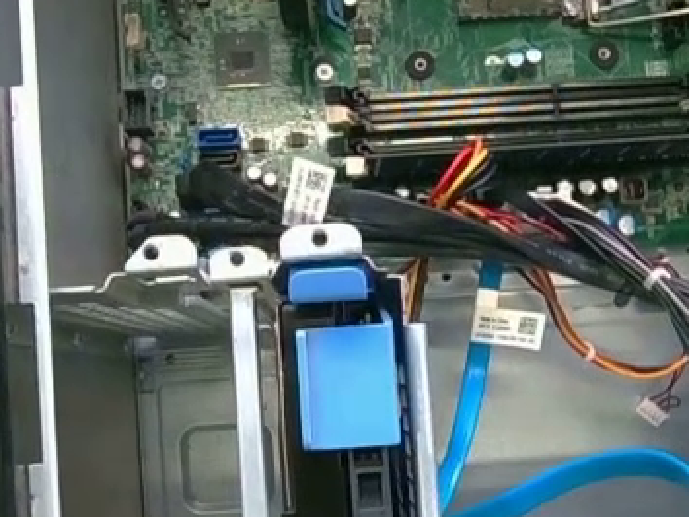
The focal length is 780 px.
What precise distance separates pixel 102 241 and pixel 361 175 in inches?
3.91

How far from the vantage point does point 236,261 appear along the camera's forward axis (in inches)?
6.67

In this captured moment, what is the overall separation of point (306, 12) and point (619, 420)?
0.202 meters

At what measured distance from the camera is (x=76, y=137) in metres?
0.242

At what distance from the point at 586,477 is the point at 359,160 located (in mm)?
146

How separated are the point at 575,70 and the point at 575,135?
0.100 ft

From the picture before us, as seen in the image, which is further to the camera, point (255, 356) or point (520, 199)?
point (520, 199)

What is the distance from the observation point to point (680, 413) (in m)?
0.315

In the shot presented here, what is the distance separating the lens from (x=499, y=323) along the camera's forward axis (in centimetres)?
26.5

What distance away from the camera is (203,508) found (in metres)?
0.307

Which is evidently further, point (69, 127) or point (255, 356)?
point (69, 127)

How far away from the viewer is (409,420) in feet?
0.562

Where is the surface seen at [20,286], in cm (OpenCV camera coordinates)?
(-6.4, 0.6, 15.4)

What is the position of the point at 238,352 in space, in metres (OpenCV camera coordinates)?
(-0.023, 0.021, 0.167)

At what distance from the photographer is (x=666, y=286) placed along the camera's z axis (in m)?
0.239

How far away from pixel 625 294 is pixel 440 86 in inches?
4.61

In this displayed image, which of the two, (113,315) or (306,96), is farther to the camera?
(306,96)

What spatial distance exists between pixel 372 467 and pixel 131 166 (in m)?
0.186

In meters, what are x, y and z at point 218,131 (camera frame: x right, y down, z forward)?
(-0.049, -0.049, 0.309)

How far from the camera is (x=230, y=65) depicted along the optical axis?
0.320 meters

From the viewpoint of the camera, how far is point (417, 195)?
305mm

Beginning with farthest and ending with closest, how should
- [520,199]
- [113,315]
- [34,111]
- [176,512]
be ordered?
[176,512] → [520,199] → [113,315] → [34,111]

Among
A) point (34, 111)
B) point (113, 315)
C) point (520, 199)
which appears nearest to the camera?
point (34, 111)
